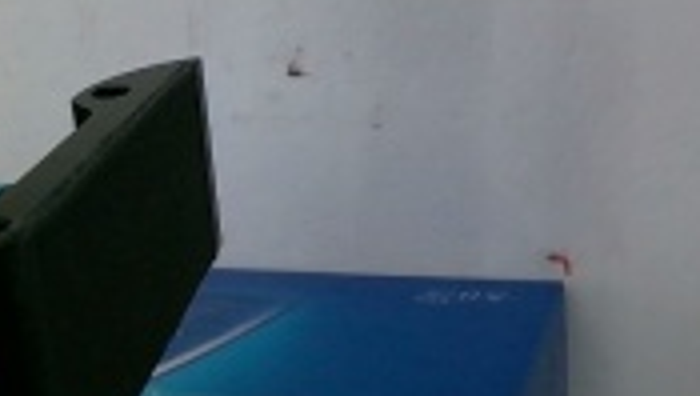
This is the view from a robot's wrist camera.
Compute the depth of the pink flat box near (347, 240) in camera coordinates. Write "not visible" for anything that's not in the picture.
not visible
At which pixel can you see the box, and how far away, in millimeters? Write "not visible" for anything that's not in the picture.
(370, 382), 250 mm
